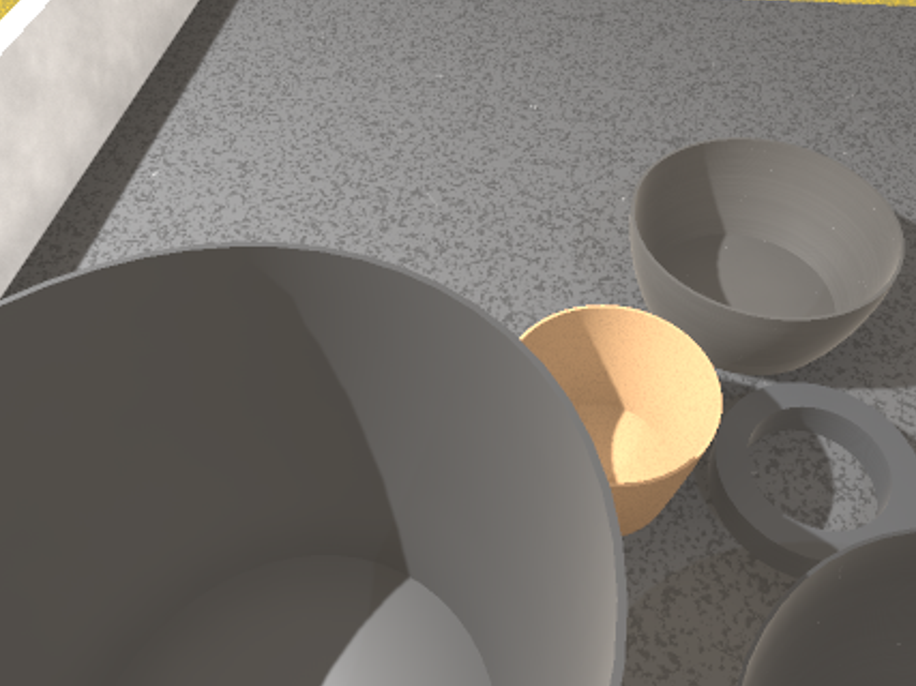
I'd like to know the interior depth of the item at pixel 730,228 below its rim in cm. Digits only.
7.1
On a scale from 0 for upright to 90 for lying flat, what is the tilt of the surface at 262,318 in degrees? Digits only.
3
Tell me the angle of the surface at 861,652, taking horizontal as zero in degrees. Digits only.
56
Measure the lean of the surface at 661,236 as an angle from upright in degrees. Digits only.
21
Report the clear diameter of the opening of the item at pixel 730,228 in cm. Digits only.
15.9
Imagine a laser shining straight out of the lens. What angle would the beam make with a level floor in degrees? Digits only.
51
